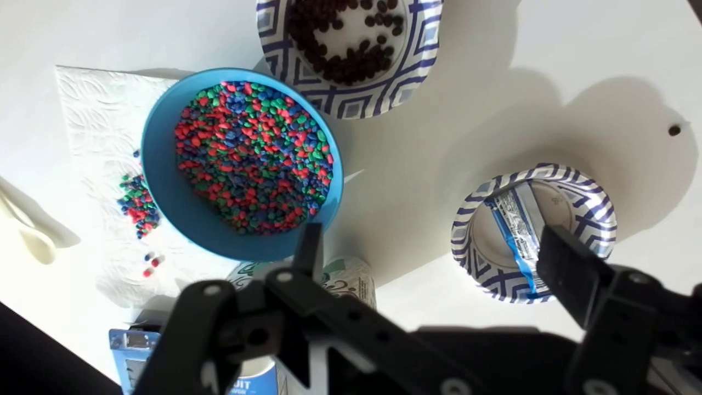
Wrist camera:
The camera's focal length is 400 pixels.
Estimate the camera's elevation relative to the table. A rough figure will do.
384mm
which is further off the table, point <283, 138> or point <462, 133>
point <283, 138>
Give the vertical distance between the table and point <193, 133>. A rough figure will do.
38mm
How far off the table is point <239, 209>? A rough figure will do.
38mm
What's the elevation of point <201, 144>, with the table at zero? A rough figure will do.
35mm
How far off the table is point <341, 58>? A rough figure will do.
0mm
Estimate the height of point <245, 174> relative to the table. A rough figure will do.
33mm
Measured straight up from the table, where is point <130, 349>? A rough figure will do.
40mm
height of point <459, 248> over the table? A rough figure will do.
37mm
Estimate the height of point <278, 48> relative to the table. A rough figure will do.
32mm
